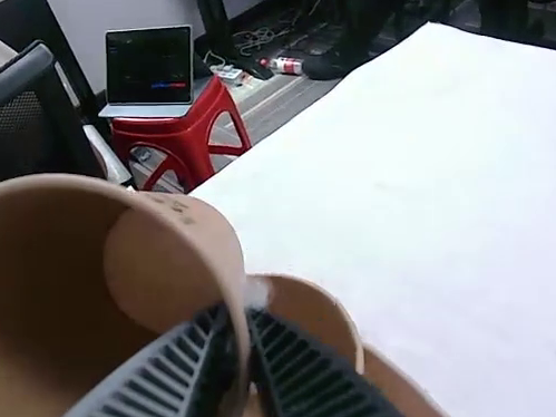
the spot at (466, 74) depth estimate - 62.3 cm.
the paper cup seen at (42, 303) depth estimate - 16.0 cm.
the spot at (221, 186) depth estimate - 55.7 cm.
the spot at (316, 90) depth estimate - 219.6 cm.
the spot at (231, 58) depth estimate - 252.3 cm.
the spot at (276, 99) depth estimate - 221.5 cm.
